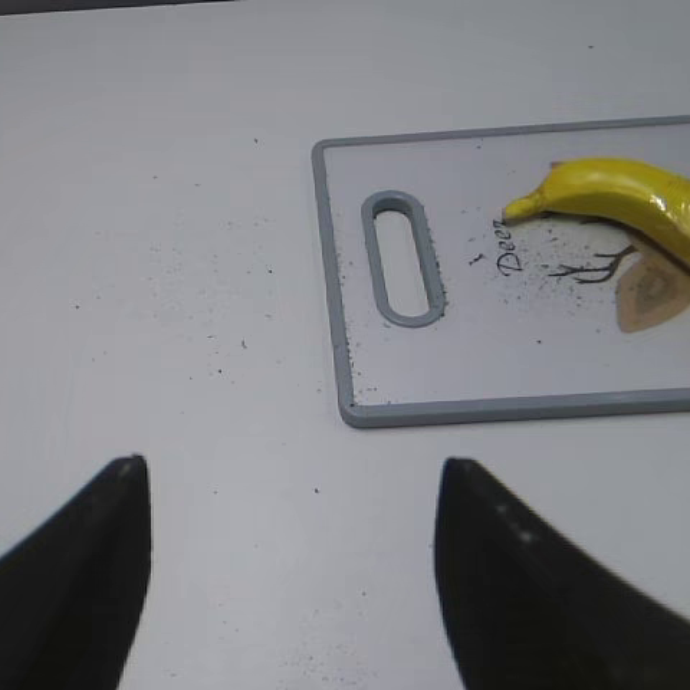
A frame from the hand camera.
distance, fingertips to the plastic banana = 377 millimeters.
